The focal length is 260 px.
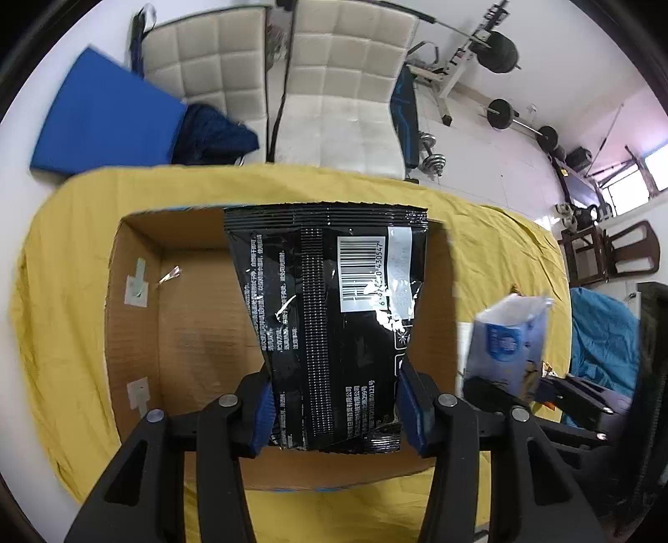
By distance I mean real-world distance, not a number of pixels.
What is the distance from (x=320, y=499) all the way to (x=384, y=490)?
9.6cm

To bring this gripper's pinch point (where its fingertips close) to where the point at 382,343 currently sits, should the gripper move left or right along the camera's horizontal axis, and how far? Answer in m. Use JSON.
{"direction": "right", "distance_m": 0.019}

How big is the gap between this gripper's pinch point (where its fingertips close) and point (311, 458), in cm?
19.0

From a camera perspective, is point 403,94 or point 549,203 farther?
point 549,203

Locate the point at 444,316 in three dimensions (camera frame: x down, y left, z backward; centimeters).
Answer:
(3.3, -11.1, -24.3)

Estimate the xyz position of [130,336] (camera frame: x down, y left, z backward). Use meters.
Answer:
(0.057, 0.220, -0.204)

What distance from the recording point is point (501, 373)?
141 millimetres

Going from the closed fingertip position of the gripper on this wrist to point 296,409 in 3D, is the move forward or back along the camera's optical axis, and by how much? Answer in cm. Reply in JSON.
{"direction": "back", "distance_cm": 3.3}

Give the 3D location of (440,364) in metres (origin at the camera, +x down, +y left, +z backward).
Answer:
(0.084, -0.109, -0.241)

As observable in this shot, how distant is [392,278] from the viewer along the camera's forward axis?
0.321 ft

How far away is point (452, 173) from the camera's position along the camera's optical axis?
1351mm

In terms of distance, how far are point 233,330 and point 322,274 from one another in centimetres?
23.0

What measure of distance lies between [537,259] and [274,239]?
53.8 centimetres

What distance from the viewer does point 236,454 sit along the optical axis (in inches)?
2.31

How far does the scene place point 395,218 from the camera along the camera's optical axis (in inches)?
3.82

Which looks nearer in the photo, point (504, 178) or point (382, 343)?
point (382, 343)

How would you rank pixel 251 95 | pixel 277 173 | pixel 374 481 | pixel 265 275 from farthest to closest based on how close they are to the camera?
pixel 251 95
pixel 277 173
pixel 374 481
pixel 265 275

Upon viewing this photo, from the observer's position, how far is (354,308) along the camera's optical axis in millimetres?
97

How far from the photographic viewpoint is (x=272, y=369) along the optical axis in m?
0.095

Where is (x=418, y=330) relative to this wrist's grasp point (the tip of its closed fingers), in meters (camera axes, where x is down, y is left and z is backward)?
(0.021, -0.099, -0.159)

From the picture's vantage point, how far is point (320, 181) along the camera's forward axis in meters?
0.345

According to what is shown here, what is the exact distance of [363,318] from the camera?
3.82 inches

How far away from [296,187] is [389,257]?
0.892ft

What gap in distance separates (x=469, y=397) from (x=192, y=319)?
11.87 inches

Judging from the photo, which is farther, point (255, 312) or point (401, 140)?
point (401, 140)

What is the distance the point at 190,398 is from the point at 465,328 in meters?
0.376

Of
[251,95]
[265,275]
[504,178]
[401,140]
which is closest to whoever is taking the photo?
[265,275]
